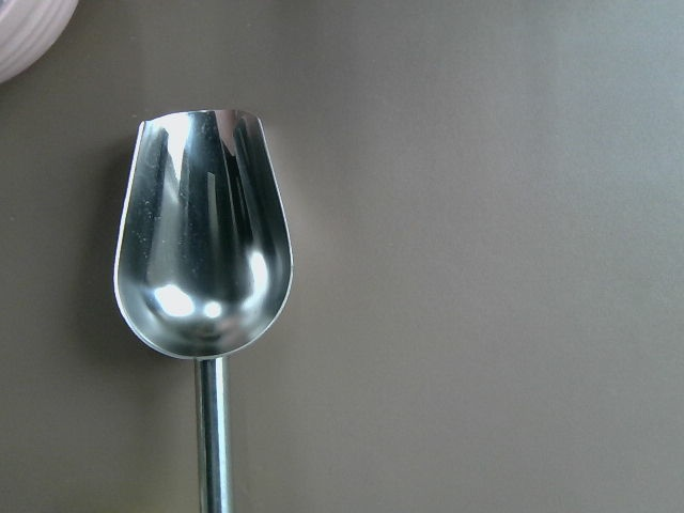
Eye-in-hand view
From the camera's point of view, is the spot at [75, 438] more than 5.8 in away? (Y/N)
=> Y.
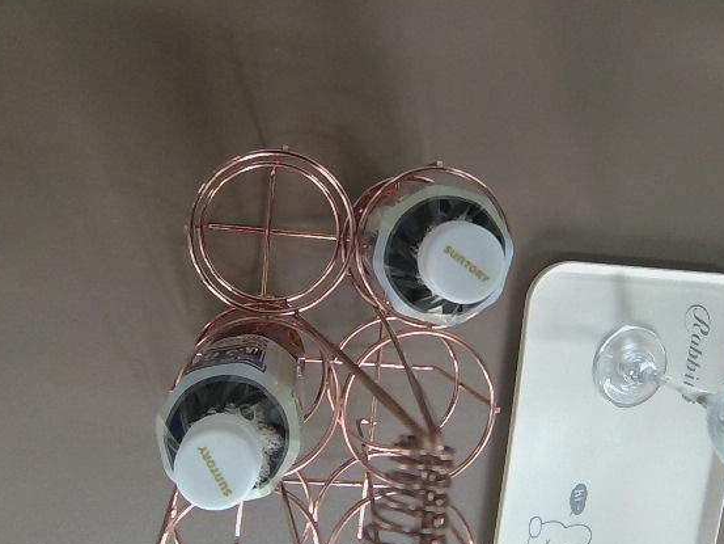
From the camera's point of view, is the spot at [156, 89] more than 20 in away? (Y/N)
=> N.
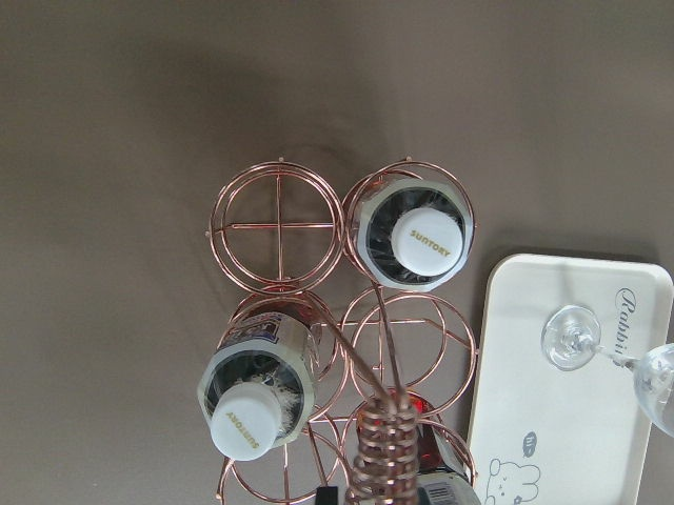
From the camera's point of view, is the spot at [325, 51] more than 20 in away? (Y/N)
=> N.
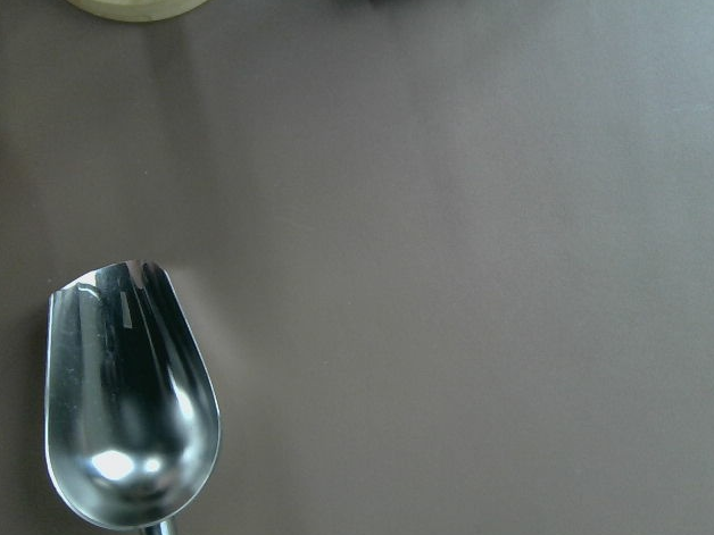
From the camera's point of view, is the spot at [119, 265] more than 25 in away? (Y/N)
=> N.
